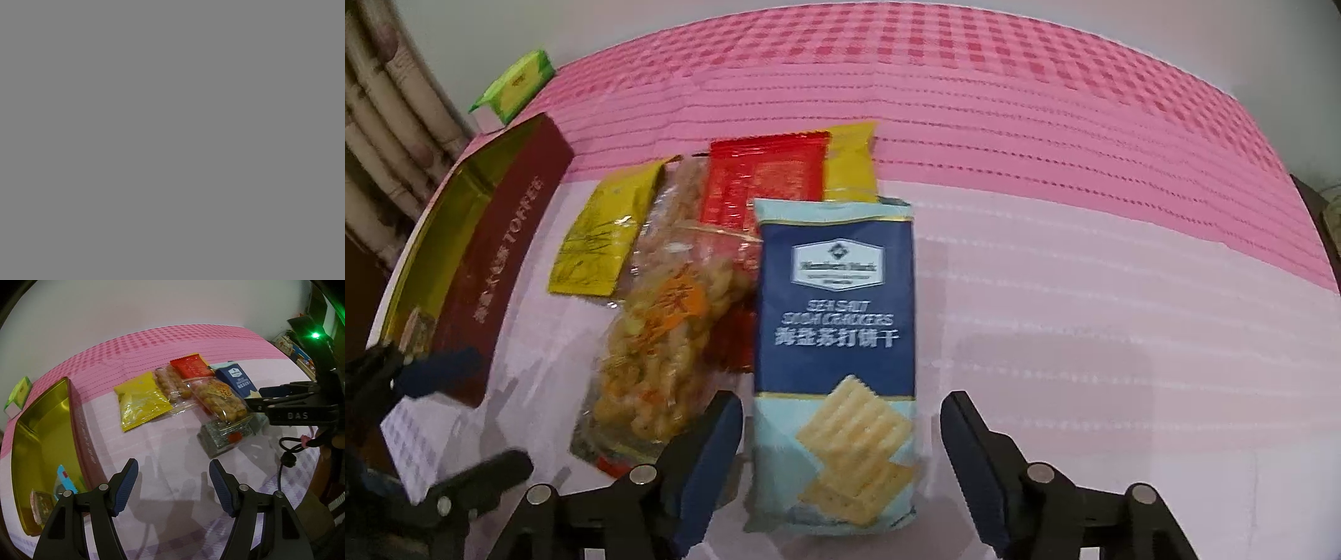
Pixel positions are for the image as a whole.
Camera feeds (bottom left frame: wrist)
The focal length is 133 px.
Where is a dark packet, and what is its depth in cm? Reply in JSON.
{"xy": [224, 436], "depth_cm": 14.0}
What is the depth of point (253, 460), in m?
0.15
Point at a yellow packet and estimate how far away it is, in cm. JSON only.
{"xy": [141, 400], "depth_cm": 18.0}
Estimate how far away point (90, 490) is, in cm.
8.8
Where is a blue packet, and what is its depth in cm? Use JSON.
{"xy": [65, 479], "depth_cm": 11.0}
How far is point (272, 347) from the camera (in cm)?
37.8
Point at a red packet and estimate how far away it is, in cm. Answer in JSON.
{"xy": [191, 367], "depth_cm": 20.1}
